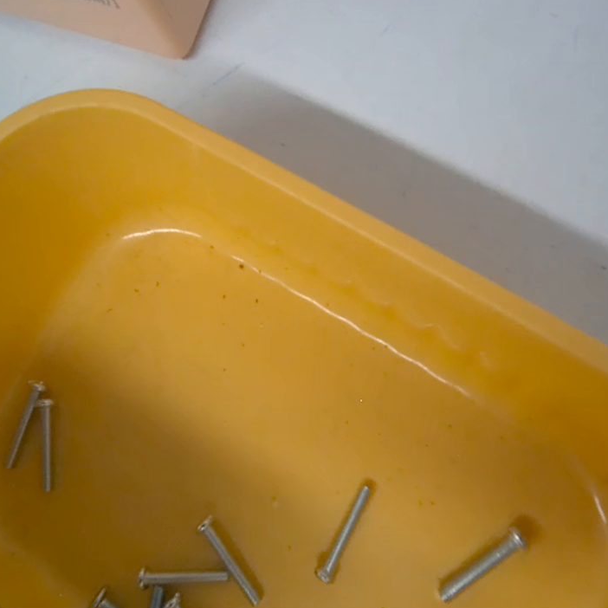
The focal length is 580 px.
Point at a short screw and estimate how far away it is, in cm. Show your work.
Position in the image: (457, 583)
Edges: (441, 598), (522, 534)
Size in the image = √((522 - 441)² + (598 - 534)²) = 103 px
Real size ≈ 3.3 cm
Depth = focal length · real size / size in the image = 580 · 3.3 / 103 = 18.6 cm
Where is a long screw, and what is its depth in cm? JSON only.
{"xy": [341, 540], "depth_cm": 20.1}
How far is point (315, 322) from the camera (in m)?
0.218
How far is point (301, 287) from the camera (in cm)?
22.0
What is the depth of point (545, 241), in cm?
21.5
